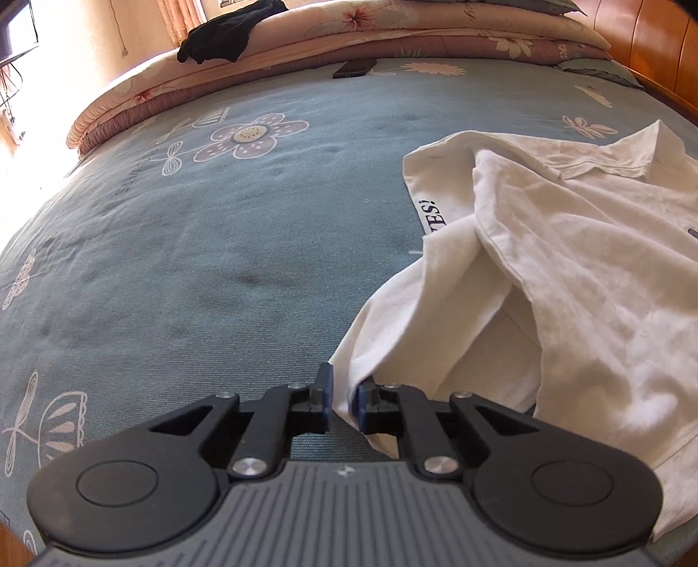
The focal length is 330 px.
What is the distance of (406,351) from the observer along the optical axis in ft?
0.434

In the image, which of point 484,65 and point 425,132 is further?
point 484,65

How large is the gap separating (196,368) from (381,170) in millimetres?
246

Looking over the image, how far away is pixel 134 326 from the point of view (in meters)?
0.227

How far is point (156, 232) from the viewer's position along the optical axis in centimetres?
31.0

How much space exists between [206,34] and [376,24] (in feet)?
1.481

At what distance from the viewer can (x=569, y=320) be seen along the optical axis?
134mm

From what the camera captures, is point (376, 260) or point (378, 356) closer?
point (378, 356)

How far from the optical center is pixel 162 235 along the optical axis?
304 millimetres

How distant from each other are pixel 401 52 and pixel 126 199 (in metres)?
0.787

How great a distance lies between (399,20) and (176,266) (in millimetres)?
862

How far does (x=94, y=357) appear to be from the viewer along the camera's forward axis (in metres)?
0.213

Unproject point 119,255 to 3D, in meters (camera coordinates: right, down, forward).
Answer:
(-0.251, -0.042, 0.297)

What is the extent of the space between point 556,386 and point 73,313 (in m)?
0.404

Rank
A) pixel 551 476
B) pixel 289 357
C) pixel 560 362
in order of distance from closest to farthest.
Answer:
pixel 551 476 < pixel 560 362 < pixel 289 357

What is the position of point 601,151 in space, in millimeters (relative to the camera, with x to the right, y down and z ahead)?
(346, -193, 303)

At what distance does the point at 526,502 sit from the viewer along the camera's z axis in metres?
0.044

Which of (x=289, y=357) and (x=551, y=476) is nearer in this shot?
(x=551, y=476)

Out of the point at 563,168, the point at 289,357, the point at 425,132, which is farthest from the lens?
the point at 425,132

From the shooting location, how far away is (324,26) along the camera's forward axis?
0.648m

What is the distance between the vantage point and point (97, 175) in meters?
0.510

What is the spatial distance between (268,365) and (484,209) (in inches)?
6.47

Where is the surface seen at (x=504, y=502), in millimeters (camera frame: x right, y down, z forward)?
(29, 38, 45)
